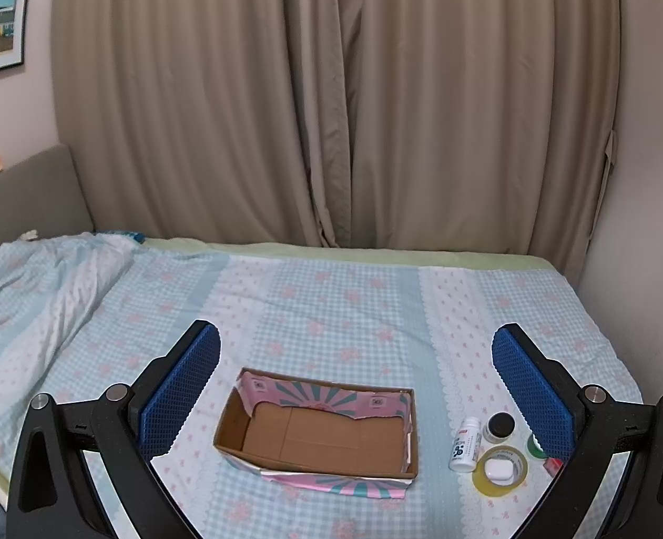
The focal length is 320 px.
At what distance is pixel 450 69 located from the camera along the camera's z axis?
2.338 feet

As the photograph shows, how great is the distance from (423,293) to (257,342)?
0.506m

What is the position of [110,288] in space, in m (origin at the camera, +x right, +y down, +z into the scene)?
(-0.801, 0.089, 0.964)

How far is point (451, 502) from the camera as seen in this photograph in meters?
0.437

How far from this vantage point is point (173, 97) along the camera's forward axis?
882 millimetres

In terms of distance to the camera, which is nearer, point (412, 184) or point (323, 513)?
point (323, 513)

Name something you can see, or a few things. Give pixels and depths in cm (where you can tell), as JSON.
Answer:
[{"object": "rumpled duvet", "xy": [16, 300]}, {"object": "open cardboard box", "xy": [318, 431], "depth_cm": 57.7}, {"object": "grey headboard", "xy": [6, 205]}]

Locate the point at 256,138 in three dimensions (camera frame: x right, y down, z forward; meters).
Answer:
(-0.240, -0.403, 0.928)

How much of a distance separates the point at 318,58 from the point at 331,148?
0.283 meters

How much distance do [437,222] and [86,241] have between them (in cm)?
138.4

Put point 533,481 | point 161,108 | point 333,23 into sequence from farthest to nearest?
point 161,108 > point 333,23 > point 533,481

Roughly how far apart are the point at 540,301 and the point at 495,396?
16.81 inches

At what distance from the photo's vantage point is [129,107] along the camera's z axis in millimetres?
922

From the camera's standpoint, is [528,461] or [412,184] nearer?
[528,461]

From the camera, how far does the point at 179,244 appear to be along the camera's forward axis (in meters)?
1.197

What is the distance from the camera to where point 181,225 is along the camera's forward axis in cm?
114.6

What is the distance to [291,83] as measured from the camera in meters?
0.834

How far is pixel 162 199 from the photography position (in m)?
1.126
